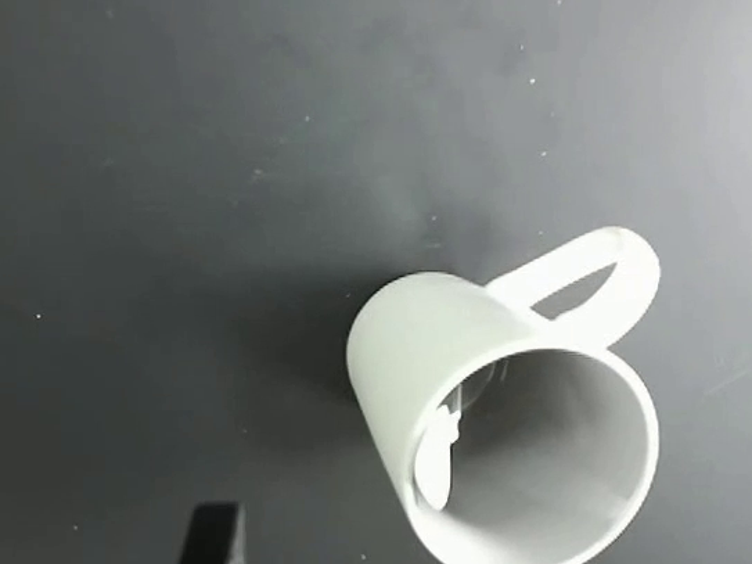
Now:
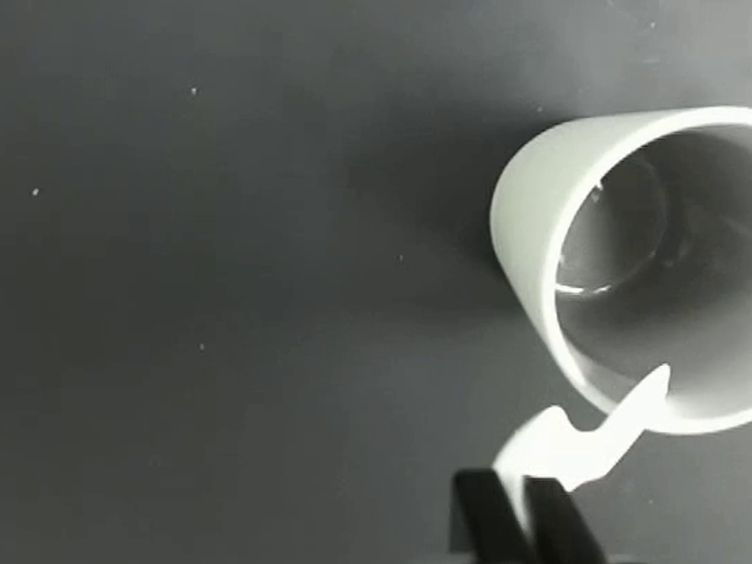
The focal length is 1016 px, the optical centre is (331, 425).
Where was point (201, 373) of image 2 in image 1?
[78, 547]
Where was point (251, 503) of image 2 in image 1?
out of view
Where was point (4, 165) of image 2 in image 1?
out of view
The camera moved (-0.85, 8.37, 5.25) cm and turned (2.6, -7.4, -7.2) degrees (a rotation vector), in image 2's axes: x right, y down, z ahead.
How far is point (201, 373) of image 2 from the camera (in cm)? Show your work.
Match in image 1: (78, 547)
Lens distortion: small
Without the rotation = (78, 547) rotated by (-2.6, 7.4, 7.2) degrees = (197, 566)
Disparity in y = 566 - 373 = 193 px
Pixels from centre = 566 - 425 = 141 px
Depth = (focal length * move down - pixels from centre * move ahead) / disparity = (1016 * 8.37 - 141 * 5.25) / 193 = (8503.92 - 740.25) / 193 = 7763.67 / 193 = 40.2 cm
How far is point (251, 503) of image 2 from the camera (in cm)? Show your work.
Match in image 1: out of view, so can't triangulate
Estimated depth ~ 42.3 cm
